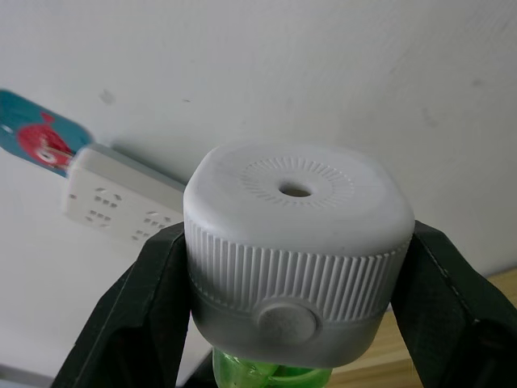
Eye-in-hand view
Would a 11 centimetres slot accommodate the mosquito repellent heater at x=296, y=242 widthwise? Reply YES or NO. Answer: YES
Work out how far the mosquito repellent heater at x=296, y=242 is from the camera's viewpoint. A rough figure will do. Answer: I'd estimate 0.06 metres.
